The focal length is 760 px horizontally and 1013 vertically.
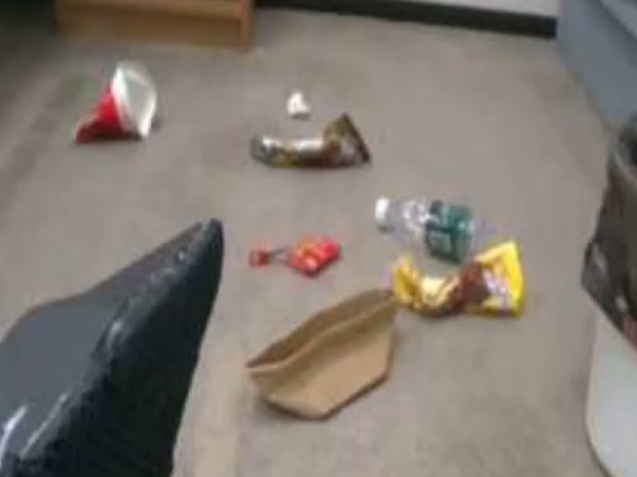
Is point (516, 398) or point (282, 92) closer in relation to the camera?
point (516, 398)

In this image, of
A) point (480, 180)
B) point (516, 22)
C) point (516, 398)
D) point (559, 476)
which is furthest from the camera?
point (516, 22)

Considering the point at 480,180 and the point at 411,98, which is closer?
the point at 480,180

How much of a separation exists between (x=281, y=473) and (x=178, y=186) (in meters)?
0.522

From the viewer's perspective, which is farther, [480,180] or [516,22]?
[516,22]

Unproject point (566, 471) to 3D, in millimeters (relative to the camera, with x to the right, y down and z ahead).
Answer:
(259, 183, 764)

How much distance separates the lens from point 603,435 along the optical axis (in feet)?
2.497

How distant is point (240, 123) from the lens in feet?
4.557

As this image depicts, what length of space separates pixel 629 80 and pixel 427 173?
1.525ft

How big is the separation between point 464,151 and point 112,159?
0.595 m

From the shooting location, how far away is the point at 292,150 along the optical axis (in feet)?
4.159

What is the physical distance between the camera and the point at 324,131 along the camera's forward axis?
1395 mm

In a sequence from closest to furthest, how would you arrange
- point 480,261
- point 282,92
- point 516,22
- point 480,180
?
point 480,261 → point 480,180 → point 282,92 → point 516,22

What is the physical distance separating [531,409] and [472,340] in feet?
0.390

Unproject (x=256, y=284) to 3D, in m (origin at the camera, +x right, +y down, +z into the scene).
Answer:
(-0.075, 0.044, 1.007)

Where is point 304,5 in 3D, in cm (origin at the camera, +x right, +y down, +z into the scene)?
(-2.7, -44.2, 196.5)

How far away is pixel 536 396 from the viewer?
0.860 meters

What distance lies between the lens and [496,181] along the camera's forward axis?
1293mm

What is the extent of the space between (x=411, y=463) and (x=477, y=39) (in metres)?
1.325

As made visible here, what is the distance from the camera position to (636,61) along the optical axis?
1.392 metres

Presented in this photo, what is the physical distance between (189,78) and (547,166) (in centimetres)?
70.1

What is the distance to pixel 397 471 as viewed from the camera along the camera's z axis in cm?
76.1

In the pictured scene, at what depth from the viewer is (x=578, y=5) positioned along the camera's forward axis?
1.768 meters
